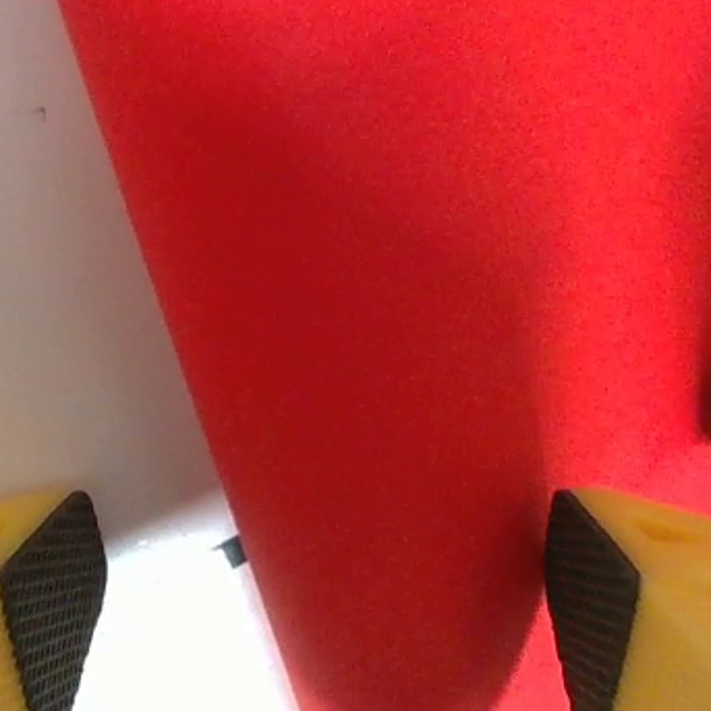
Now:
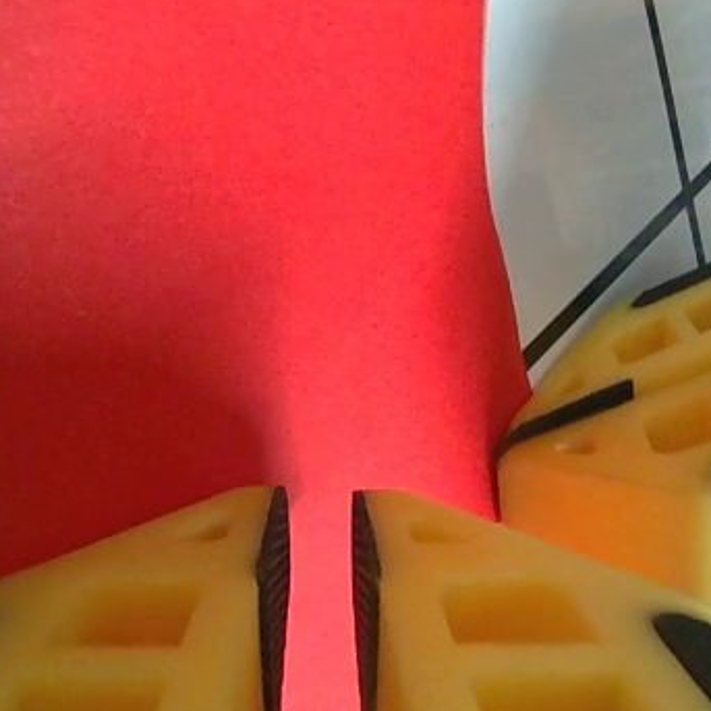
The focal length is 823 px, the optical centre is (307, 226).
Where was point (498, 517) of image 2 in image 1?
[683, 437]
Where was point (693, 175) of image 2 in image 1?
out of view
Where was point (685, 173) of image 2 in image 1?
out of view
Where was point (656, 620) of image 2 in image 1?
on the gripper
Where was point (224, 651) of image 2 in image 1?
on the gripper
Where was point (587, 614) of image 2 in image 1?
on the gripper
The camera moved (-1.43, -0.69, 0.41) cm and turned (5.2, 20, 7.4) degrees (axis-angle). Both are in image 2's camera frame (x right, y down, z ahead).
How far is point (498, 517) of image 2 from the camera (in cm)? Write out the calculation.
In image 1: (683, 437)
Lens distortion: small
With the camera's turn undone = (683, 437) rotated by (-5.2, -20, -7.4) degrees = (404, 466)
Parallax in x = 404 - 498 = -94 px
Pixels from centre = 404 - 307 = 97 px
Depth = (focal length · move right - pixels from centre · move ahead) / parallax = (823 · (-1.43) - 97 · 0.41) / (-94) = (-1176.89 - 39.77) / (-94) = -1216.66 / (-94) = 12.9 cm
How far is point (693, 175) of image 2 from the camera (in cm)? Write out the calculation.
In image 1: out of view, so can't triangulate
Depth by eye ≈ 17.8 cm
